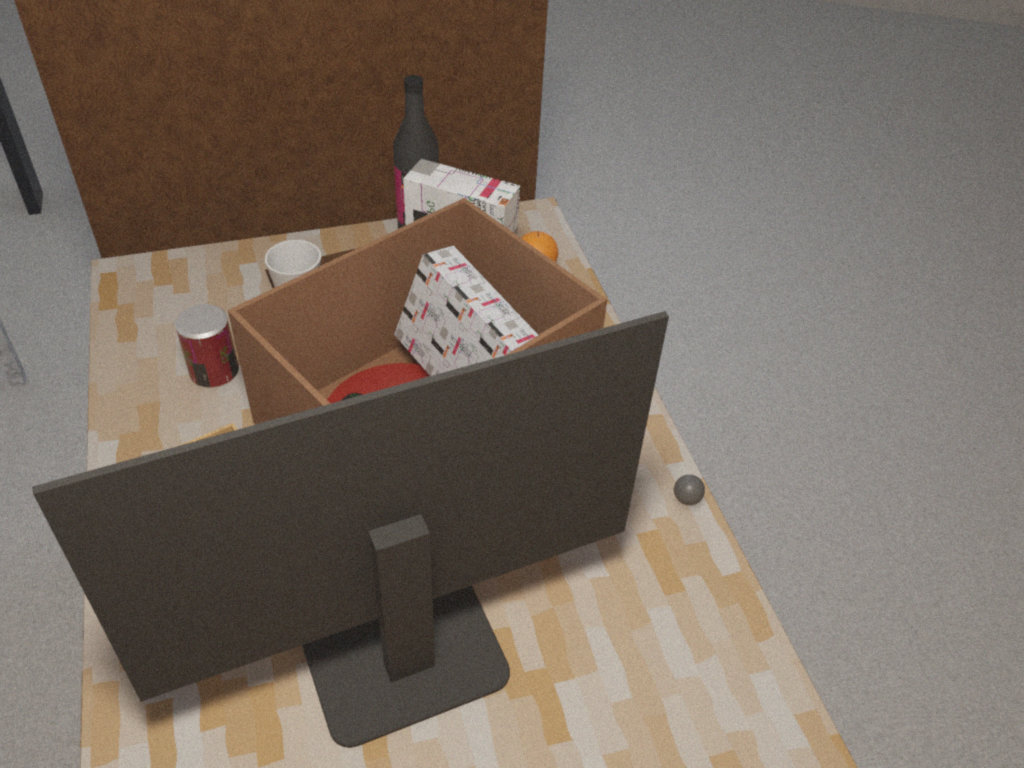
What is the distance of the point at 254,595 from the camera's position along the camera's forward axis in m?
0.95

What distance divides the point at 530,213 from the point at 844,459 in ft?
3.85

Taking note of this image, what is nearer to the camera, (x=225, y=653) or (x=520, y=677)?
(x=225, y=653)

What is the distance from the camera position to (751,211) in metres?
3.21

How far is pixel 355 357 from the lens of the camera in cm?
147.4

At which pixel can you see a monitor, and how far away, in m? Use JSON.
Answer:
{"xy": [360, 526], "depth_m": 0.943}

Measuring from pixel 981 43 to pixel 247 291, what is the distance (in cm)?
374.1

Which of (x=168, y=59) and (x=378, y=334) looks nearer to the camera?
(x=378, y=334)

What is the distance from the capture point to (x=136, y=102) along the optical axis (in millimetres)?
1630

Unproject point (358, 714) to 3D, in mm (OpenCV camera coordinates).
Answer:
(-175, 376, 1101)

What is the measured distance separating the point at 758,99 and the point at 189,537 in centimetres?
336.2

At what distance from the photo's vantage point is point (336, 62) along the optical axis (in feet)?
5.51

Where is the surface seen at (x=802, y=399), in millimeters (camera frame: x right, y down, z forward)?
(786, 42, 2615)

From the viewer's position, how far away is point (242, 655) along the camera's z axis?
3.322 ft

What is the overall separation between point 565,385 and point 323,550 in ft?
0.94

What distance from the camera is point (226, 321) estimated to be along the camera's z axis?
140.7 cm

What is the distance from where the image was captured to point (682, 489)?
1.31 meters

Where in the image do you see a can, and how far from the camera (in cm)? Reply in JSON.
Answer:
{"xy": [207, 345], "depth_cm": 139.4}

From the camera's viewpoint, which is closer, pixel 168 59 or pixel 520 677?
pixel 520 677
